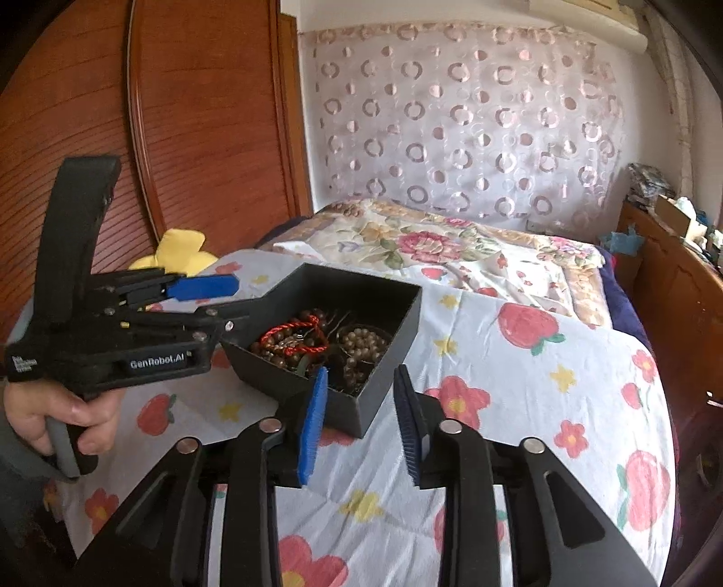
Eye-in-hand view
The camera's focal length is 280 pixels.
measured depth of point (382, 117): 66.1 in
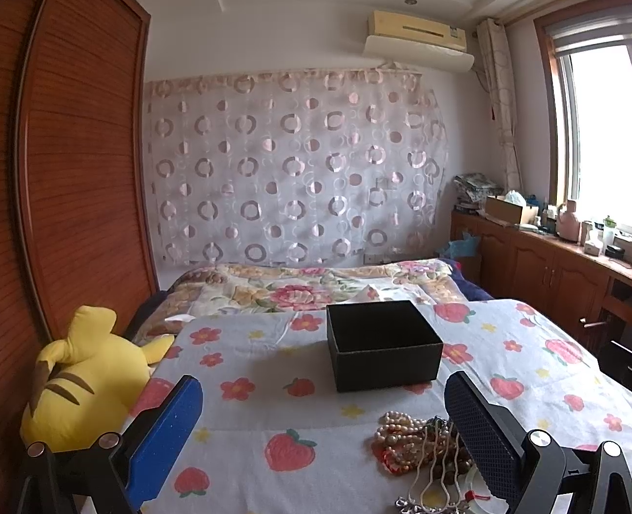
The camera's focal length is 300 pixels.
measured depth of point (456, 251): 74.6 in
